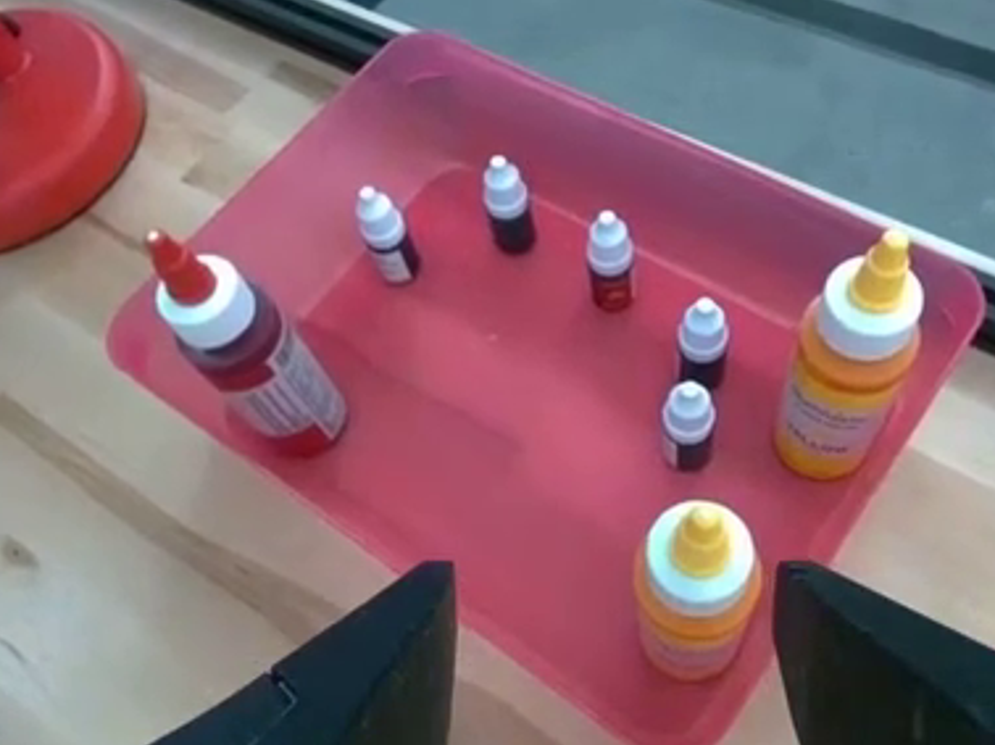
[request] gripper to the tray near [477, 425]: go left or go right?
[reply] Confirmed: left.
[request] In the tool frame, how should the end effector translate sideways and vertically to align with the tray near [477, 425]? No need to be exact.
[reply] The gripper should go 0.04 m to the left and 0.05 m down.
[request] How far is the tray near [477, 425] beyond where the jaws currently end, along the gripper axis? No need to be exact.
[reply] 0.24 m along the approach axis.
